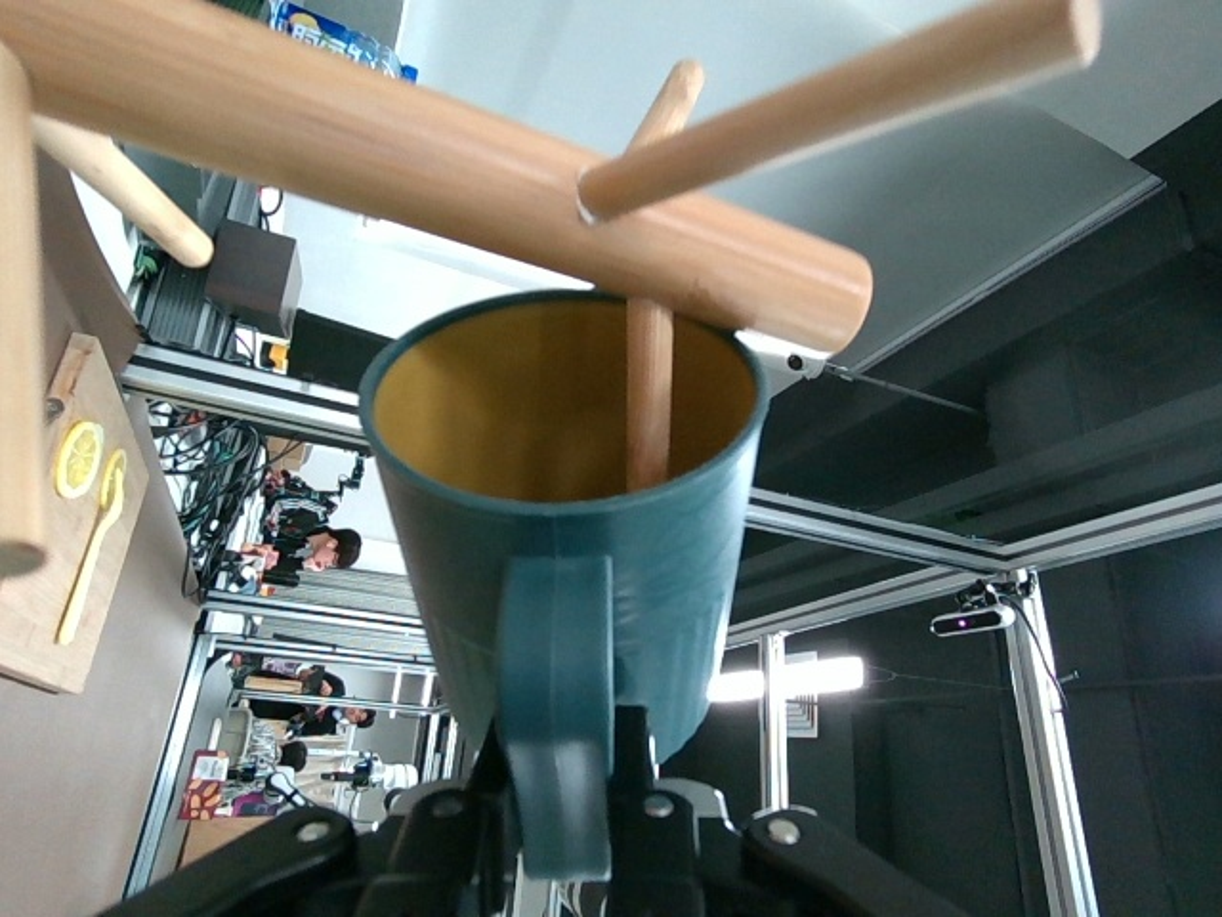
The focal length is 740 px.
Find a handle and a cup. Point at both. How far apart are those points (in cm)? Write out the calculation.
Handle: pixel (554, 631), depth ≈ 10.8 cm
Cup: pixel (575, 593), depth ≈ 11.1 cm
Gap across the image ≈ 0.6 cm
Depth gap = 11.1 - 10.8 = 0.3 cm
Distance = √(gap across the image² + depth gap²) = √(0.6² + 0.3²) = 0.7 cm
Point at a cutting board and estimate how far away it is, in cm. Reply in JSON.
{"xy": [35, 597], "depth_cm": 55.1}
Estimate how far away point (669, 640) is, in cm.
13.2
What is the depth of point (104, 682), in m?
0.91
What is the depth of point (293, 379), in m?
0.73
